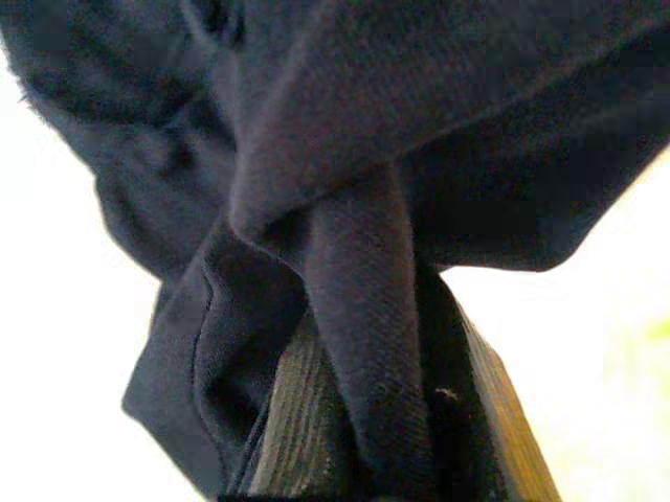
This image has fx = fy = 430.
How far do you reckon pixel [507, 220] is from pixel [245, 372] in centimeters?

6.9

Nearer to camera: pixel [597, 192], or pixel [245, 372]?

pixel [597, 192]

Which is more close to camera, pixel [355, 343] or pixel [507, 220]?

pixel [355, 343]

Where along the depth axis is pixel [583, 184], counting from the camera in centimeters?

8.0

How far is pixel [355, 343] from pixel [446, 228] in centimeters?

3.7

I want to know how far pixel [583, 184] is from pixel [558, 132]. Answer in centimeters.

1.3

Give me the depth of pixel [558, 132]. Answer in centimeters.

7.3

